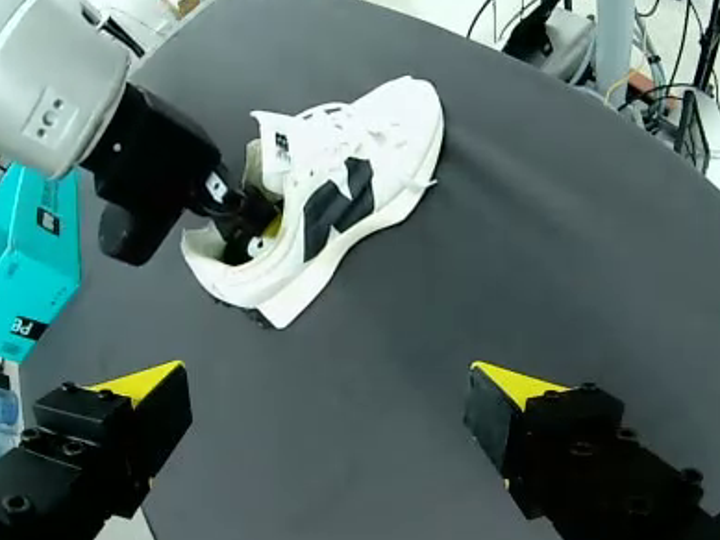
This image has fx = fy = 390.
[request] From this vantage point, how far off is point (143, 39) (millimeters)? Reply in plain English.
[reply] Point (143, 39) sits 2434 mm from the camera.
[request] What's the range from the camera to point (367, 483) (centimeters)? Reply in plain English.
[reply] From where the picture was taken, point (367, 483) is about 28.8 cm away.
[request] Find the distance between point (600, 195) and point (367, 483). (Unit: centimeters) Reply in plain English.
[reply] Straight-line distance, point (600, 195) to point (367, 483): 31.3 cm.
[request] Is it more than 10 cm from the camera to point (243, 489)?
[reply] Yes
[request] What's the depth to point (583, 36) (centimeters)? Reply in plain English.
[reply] From where the picture was taken, point (583, 36) is about 85.7 cm away.
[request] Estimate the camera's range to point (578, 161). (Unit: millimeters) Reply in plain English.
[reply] The distance from the camera to point (578, 161) is 314 mm.
